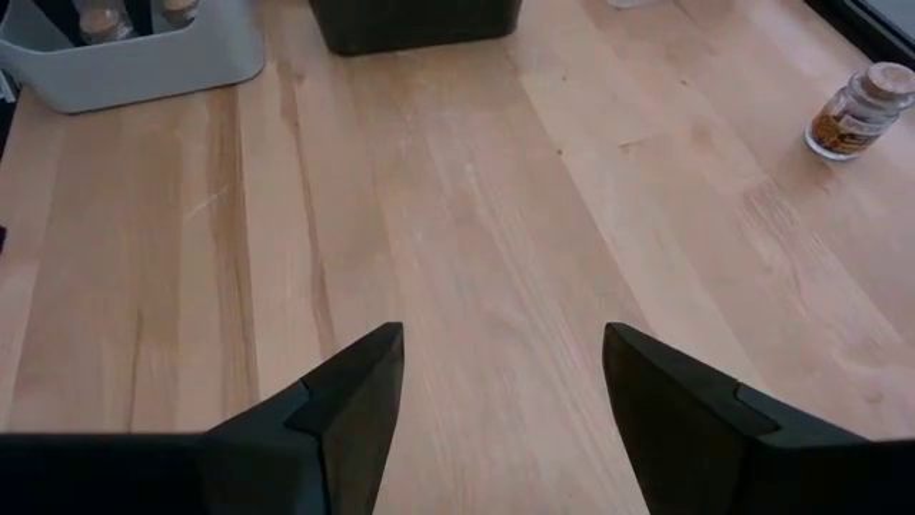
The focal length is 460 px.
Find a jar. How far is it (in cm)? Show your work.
Pixel: (865, 108)
Endpoints: (841, 89), (884, 131)
Span in the image = sqrt((884 - 841)^2 + (131 - 89)^2) = 60 px
Real span ≈ 4.0 cm
Depth = focal length * real span / span in the image = 460 * 4.0 / 60 = 30.7 cm
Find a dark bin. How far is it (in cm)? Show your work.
Pixel: (366, 26)
Endpoints: (320, 27), (513, 27)
Span in the image = 513 - 320 = 193 px
Real span ≈ 17.0 cm
Depth = focal length * real span / span in the image = 460 * 17.0 / 193 = 40.5 cm
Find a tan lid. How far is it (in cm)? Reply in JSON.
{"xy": [888, 85], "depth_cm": 29.9}
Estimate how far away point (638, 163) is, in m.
0.346
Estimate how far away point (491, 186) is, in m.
0.337
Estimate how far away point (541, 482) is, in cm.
24.0
